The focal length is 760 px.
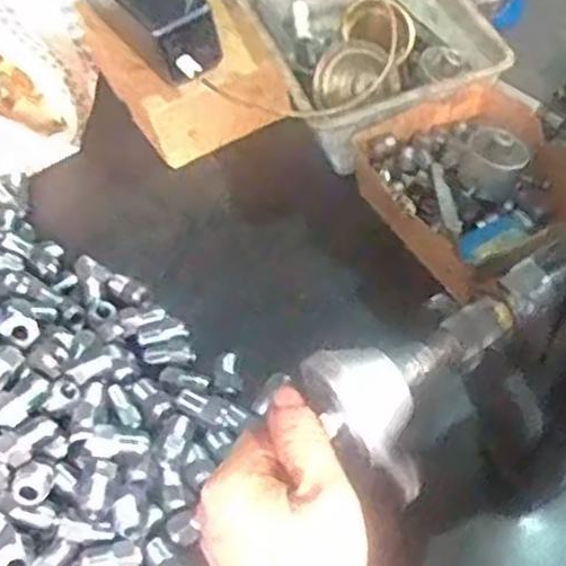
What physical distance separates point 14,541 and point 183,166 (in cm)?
35.5

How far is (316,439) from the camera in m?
0.299

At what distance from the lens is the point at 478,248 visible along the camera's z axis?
1.826 ft

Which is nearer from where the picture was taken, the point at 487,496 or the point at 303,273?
the point at 487,496

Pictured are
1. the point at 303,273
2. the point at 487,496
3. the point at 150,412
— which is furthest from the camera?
the point at 303,273

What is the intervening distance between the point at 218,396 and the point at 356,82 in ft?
0.995

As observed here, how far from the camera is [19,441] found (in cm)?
45.2

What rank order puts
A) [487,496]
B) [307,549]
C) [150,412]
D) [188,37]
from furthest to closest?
[188,37] > [150,412] > [487,496] > [307,549]

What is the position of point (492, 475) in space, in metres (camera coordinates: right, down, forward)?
(0.133, 0.123, 0.463)

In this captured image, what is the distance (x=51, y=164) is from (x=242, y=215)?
17.3cm

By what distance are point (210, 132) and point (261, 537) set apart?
18.31 inches

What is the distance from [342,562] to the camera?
0.275m

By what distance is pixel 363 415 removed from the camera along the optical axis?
307mm

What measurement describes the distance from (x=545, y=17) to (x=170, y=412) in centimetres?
53.1

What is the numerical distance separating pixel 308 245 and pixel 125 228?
16.4cm

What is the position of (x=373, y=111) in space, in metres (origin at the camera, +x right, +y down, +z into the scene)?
(0.072, -0.127, 0.612)

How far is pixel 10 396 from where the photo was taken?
18.22 inches

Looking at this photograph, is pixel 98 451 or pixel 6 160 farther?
pixel 6 160

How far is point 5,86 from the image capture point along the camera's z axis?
768mm

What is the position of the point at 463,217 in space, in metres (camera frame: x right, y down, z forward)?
(0.141, -0.050, 0.596)

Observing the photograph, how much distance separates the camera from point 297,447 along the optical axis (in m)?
0.298

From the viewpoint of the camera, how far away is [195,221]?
2.178ft

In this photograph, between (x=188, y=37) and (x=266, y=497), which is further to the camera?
(x=188, y=37)
